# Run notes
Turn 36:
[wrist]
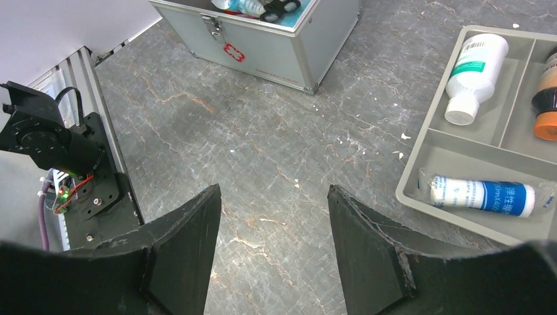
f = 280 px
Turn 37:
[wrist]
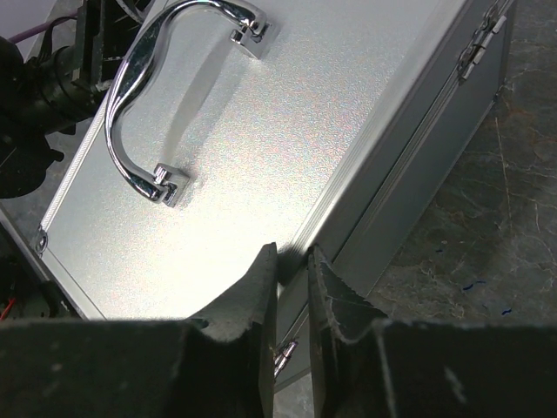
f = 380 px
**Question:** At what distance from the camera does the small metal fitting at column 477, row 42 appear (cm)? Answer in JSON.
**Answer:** {"estimate_cm": 15.4}

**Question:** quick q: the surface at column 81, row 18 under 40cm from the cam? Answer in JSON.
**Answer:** {"estimate": true}

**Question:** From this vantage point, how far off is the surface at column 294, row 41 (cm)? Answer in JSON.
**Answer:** {"estimate_cm": 15.8}

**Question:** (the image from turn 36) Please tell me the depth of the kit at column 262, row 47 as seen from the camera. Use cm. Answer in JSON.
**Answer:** {"estimate_cm": 35.4}

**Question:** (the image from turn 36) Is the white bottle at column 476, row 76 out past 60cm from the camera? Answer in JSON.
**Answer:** {"estimate": false}

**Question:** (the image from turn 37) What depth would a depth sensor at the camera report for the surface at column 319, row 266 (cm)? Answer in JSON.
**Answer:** {"estimate_cm": 11.5}

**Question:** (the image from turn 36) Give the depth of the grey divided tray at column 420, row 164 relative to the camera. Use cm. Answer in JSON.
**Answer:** {"estimate_cm": 32.3}

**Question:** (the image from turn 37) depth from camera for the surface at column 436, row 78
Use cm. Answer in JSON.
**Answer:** {"estimate_cm": 14.2}

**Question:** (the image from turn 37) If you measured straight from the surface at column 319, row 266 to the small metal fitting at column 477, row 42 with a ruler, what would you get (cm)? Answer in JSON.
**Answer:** {"estimate_cm": 12.0}

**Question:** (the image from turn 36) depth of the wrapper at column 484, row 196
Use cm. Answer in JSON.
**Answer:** {"estimate_cm": 26.5}

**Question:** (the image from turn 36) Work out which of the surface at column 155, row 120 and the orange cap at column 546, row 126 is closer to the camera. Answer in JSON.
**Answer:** {"estimate": "orange cap at column 546, row 126"}

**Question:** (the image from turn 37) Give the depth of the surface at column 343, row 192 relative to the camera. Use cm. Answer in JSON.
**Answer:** {"estimate_cm": 13.8}

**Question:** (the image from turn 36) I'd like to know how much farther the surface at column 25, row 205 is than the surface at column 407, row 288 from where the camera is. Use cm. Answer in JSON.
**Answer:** {"estimate_cm": 42.2}

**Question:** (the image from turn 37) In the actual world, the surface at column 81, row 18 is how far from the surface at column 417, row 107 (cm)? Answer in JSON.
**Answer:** {"estimate_cm": 27.8}

